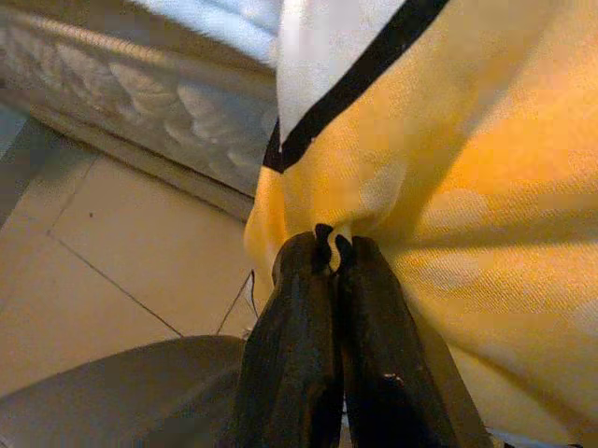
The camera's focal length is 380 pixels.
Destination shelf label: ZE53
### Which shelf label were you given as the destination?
The destination shelf label is ZE53.

### More than 7 inches between the camera and the point at (149, 118)? Answer yes or no.
yes

### Estimate depth: the point at (471, 315). Round it.
4 inches

### So is the mattress at (140, 103) further from the camera than 19 inches, would you say? Answer yes or no.
no

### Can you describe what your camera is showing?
My dark gripper is pinching a yellow and white cloth with a black stripe, beside what looks like a quilted mattress above a pale tiled floor.

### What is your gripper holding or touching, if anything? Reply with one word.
Fabric

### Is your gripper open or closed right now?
My gripper is closed, with its fingertips pinched together.

### Need depth of the tiled floor at (84, 271) from the camera. Round it.
34 inches

